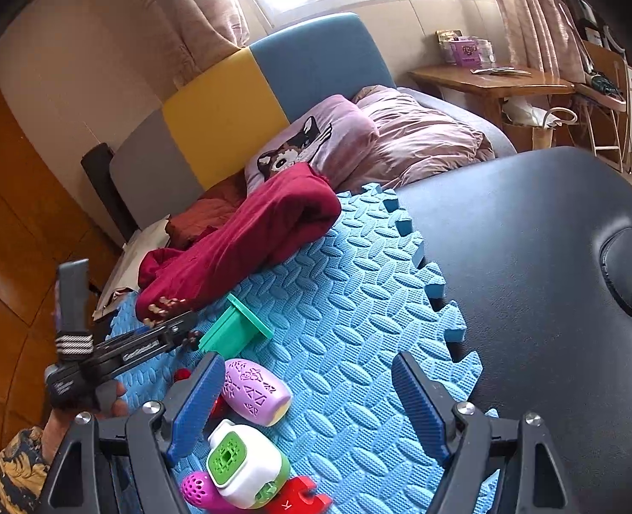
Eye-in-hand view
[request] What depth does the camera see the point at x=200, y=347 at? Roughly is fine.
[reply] 21 cm
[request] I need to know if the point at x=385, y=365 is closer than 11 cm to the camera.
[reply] No
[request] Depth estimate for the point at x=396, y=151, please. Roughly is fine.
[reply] 42 cm
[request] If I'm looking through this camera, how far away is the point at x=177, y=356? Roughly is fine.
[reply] 27 cm
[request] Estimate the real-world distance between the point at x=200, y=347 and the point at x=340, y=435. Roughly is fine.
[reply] 15 cm
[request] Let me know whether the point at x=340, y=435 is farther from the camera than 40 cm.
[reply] No
